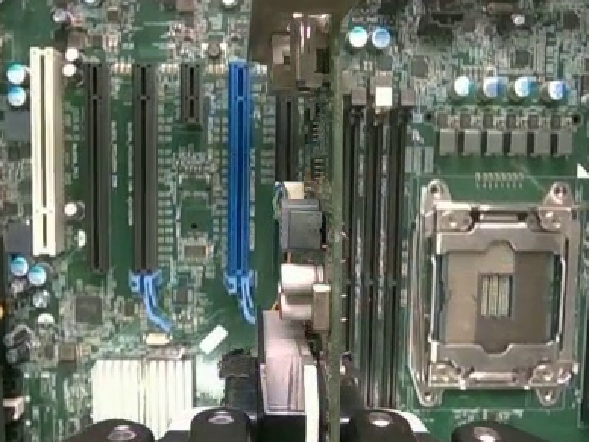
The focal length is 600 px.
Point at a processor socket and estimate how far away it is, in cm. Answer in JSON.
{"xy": [495, 265], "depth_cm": 26.5}
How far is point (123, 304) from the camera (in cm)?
26.5
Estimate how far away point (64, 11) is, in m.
0.25
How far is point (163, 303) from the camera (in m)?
0.27
